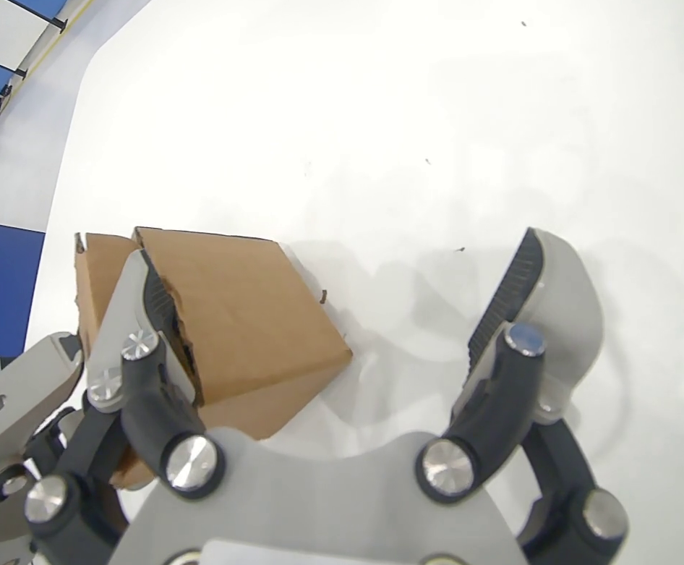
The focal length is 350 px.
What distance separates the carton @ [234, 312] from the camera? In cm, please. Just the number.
13.8
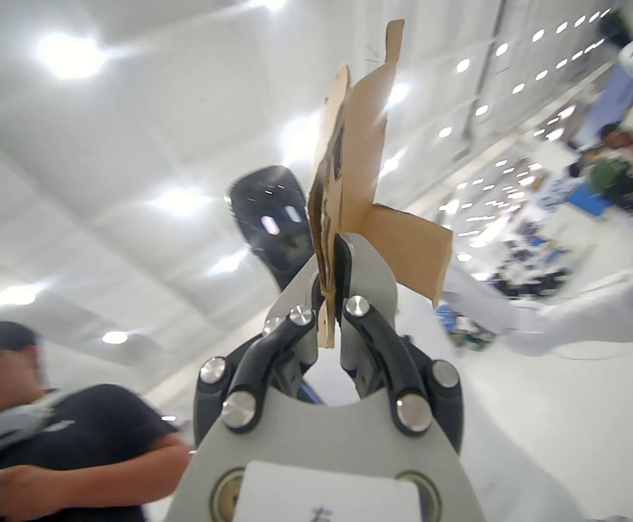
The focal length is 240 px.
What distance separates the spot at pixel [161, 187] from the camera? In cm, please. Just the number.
292.0
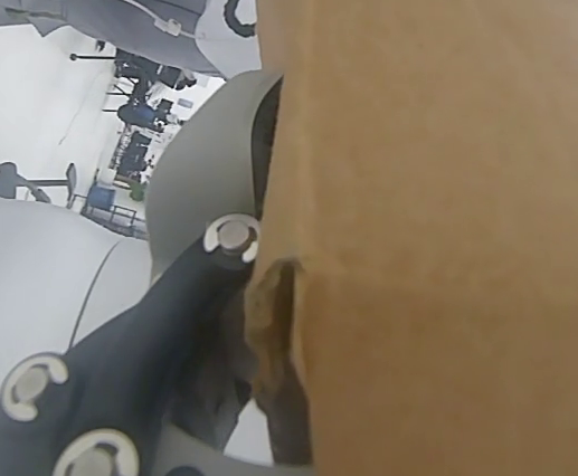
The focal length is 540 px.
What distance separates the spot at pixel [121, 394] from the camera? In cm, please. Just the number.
7.2
